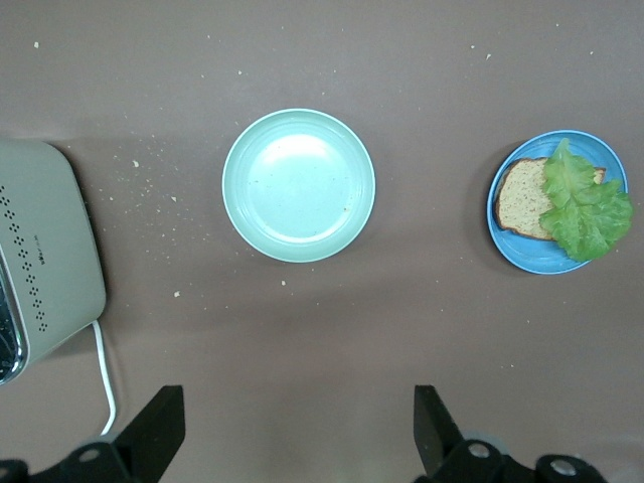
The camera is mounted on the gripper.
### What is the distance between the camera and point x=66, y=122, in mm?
495 millimetres

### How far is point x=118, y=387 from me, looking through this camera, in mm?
570 millimetres

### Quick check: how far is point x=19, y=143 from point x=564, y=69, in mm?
679 millimetres

